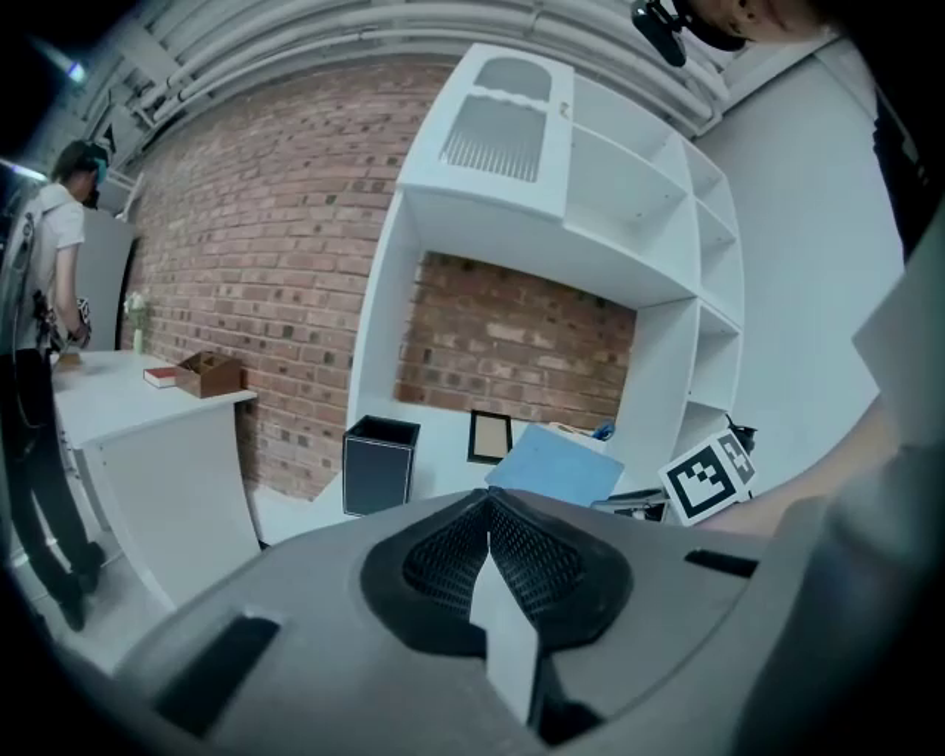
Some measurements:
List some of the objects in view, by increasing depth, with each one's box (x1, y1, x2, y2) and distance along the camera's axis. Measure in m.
black trash bin: [343, 415, 419, 515], 0.241 m
white desk: [255, 400, 641, 545], 0.433 m

